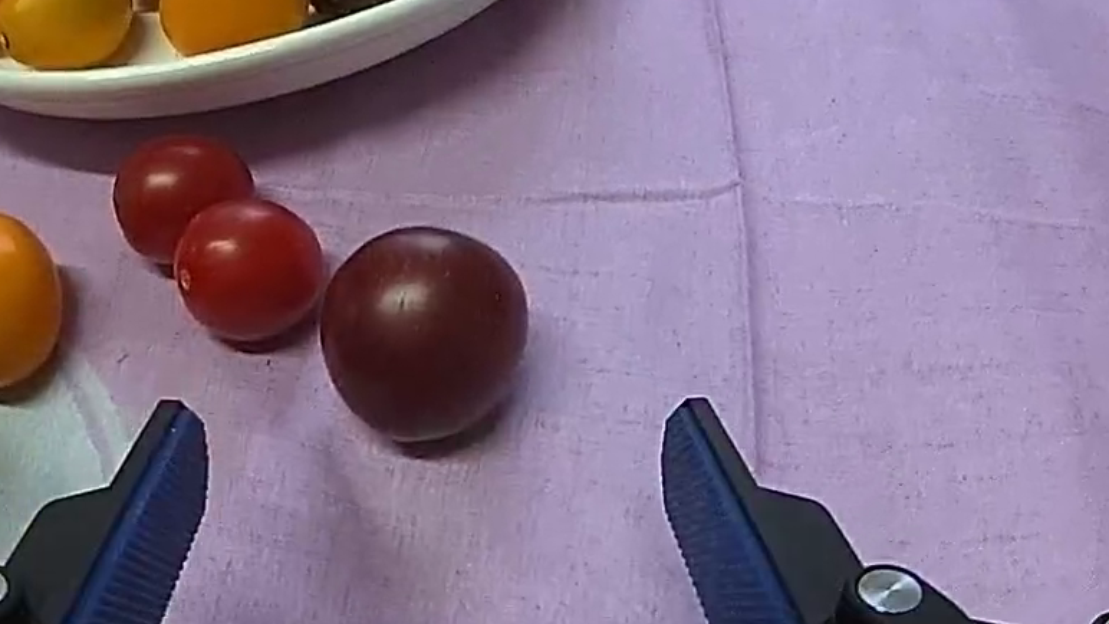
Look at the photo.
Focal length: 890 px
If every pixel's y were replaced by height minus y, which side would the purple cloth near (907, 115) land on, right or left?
Right.
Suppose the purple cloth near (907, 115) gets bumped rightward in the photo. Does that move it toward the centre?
No.
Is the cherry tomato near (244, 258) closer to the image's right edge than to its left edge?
No.
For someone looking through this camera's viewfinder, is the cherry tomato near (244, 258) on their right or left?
Left.
